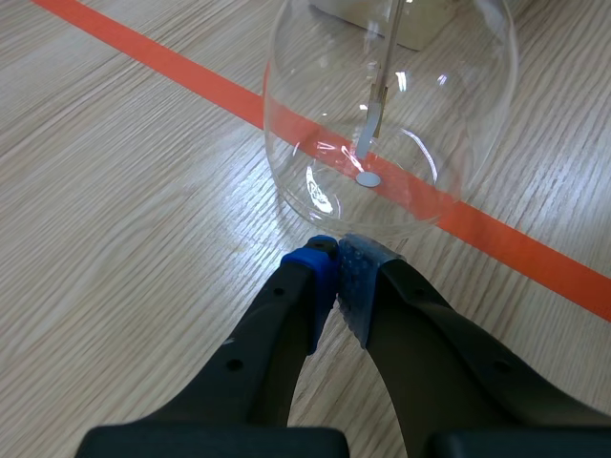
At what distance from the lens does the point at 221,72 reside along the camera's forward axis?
22.9 centimetres

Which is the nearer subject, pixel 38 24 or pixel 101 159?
pixel 101 159

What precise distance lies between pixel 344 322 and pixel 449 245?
61mm

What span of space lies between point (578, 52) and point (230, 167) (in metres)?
0.228

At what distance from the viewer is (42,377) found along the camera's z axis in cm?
14.7

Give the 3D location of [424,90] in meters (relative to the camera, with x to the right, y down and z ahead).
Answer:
(0.067, -0.085, 0.217)

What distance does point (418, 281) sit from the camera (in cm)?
11.4

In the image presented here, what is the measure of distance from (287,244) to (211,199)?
0.150 feet

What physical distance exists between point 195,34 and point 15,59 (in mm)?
115

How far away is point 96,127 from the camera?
0.684 ft

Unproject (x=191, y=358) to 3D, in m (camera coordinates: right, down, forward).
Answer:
(-0.047, 0.049, 0.149)

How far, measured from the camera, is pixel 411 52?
234 millimetres

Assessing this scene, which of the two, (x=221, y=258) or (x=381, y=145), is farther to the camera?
(x=381, y=145)

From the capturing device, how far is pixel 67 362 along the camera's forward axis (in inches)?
5.87

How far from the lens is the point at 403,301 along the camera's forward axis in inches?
4.15

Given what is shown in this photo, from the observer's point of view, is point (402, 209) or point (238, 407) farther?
point (402, 209)

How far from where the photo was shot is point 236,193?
186 millimetres

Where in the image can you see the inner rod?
(380, 86)
